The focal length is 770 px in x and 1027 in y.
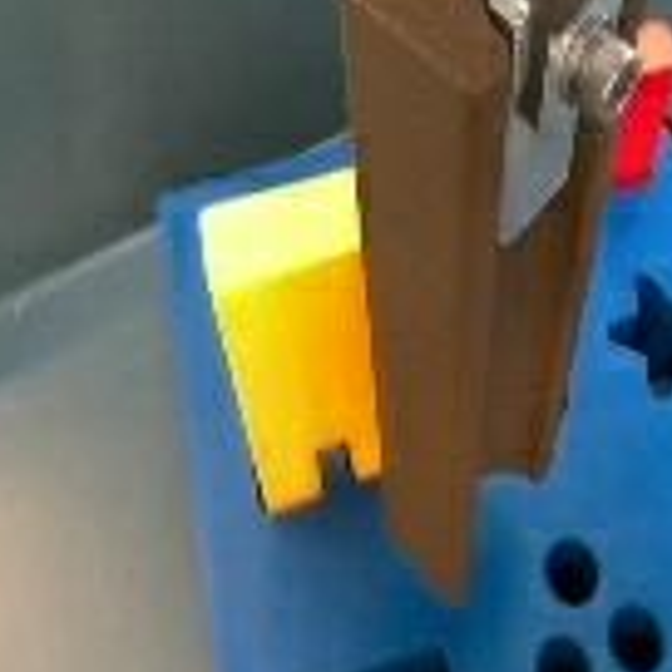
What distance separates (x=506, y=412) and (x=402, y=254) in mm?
77

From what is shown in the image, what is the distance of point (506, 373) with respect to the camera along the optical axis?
7.63 inches

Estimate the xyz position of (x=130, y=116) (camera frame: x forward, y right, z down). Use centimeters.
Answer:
(37.2, -9.5, -7.8)

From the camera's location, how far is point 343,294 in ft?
0.684

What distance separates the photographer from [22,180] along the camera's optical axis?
364 millimetres

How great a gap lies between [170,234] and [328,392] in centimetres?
12.3

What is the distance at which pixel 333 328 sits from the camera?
218 millimetres

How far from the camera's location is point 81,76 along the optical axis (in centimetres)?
35.4

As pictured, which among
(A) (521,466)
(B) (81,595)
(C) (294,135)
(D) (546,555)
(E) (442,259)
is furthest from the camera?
(C) (294,135)

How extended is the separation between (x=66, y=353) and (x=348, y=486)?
0.160 metres

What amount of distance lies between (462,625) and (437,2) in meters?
0.182

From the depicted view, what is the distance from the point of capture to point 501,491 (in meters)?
0.273

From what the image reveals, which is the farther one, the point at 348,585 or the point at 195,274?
the point at 195,274

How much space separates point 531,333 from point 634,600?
4.29 inches

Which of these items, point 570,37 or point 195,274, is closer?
point 570,37

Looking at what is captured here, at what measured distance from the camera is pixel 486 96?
0.108m

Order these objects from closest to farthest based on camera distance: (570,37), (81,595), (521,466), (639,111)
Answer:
(570,37) < (521,466) < (639,111) < (81,595)

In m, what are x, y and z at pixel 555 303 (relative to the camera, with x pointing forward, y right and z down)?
(0.179, 0.053, -0.006)

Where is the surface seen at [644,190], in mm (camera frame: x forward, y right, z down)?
(327, 137, -49)

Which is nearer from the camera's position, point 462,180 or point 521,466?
point 462,180

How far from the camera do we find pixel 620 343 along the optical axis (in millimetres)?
307

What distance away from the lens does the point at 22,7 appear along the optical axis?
0.332 m

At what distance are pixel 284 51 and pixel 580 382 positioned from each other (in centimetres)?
19.7
